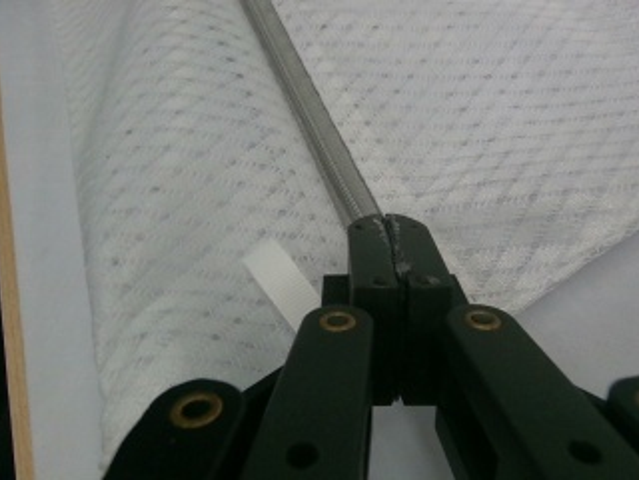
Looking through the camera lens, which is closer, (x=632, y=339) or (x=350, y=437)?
(x=350, y=437)

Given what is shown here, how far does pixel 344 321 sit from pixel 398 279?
1.4cm

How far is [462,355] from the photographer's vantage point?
6.4cm

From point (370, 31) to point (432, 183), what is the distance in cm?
7.5

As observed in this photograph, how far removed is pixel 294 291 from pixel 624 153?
0.096 meters

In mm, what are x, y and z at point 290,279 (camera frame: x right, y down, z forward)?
(-6, 9, 100)

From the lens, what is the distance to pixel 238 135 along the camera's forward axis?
0.129 metres

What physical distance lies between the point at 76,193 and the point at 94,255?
5.0 centimetres

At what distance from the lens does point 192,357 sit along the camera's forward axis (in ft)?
0.327

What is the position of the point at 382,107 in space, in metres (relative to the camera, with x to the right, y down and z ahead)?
(0.019, -0.040, 0.128)

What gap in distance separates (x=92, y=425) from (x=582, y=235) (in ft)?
0.439

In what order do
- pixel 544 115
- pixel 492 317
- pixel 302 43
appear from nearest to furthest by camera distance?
1. pixel 492 317
2. pixel 544 115
3. pixel 302 43

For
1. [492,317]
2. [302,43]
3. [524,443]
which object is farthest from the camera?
[302,43]

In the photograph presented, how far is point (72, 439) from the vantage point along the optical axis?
119 mm

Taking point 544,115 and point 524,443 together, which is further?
point 544,115

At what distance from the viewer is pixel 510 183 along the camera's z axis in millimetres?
109

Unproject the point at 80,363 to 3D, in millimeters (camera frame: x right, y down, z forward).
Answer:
(-67, 35, 129)

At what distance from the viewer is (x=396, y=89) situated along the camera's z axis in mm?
132

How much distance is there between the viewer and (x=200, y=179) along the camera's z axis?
0.396 ft

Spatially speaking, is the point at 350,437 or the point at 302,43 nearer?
the point at 350,437

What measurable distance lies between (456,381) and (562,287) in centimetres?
4.4

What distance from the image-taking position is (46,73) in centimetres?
19.5

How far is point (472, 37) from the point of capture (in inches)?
5.46
